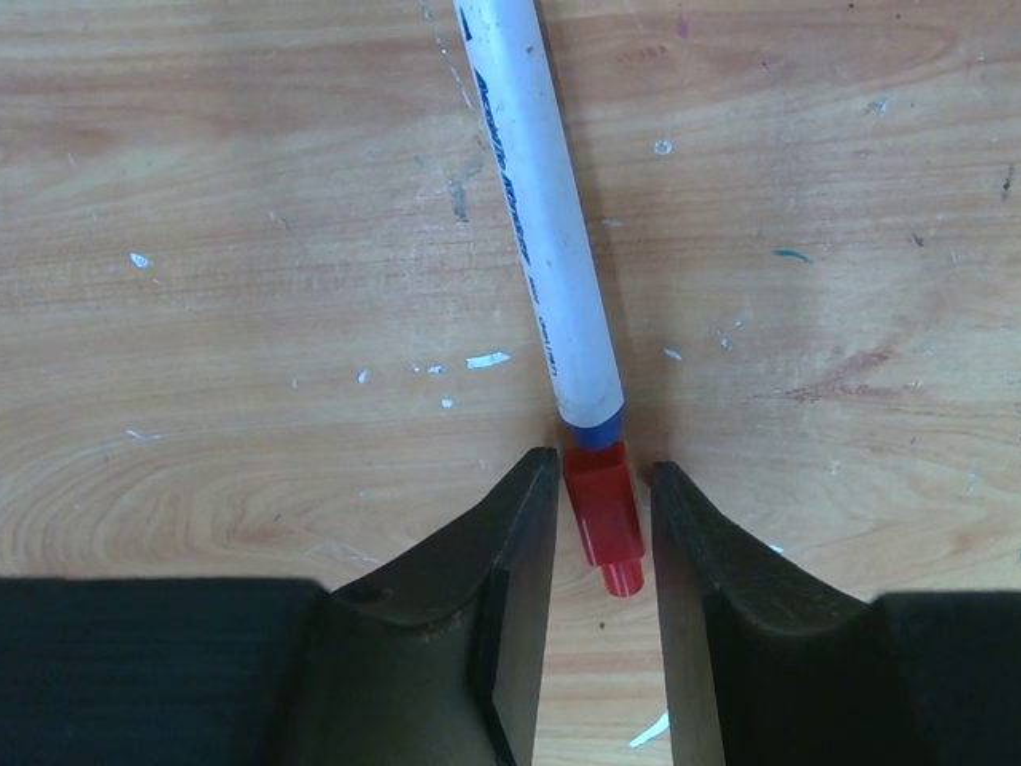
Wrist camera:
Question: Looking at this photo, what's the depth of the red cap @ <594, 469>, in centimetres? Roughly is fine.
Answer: About 14 cm

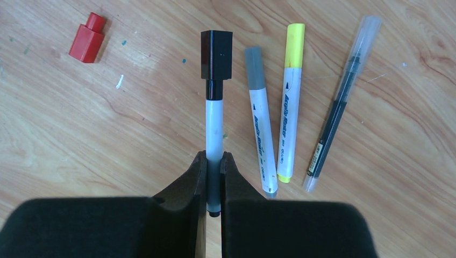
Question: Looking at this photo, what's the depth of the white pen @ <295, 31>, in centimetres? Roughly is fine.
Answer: About 16 cm

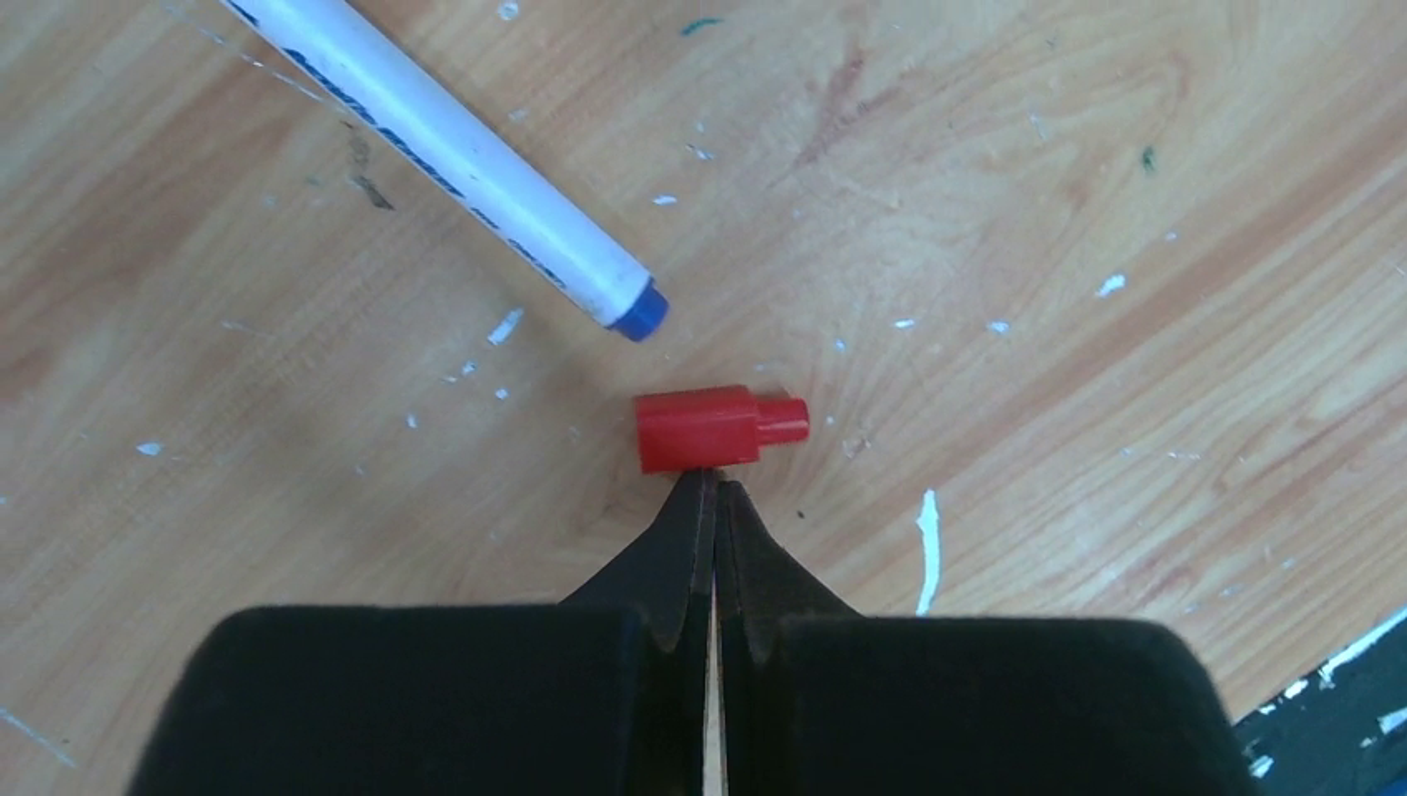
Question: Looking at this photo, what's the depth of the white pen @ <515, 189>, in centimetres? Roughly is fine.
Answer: About 12 cm

